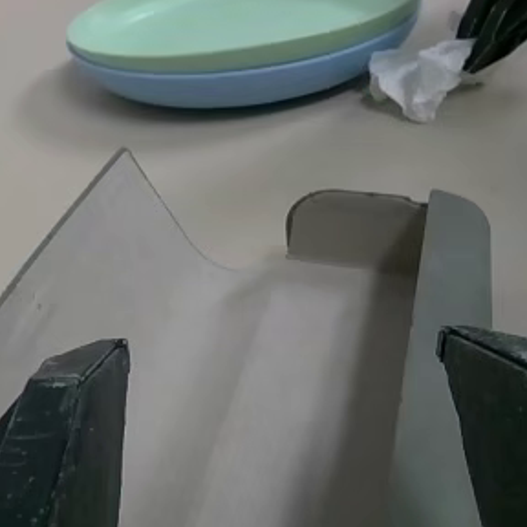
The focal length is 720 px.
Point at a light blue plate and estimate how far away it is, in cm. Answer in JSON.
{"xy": [288, 81], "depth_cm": 33.2}
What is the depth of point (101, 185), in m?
0.21
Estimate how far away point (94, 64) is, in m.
0.36
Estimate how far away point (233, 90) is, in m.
0.33
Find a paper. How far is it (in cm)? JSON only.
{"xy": [418, 81], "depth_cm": 31.0}
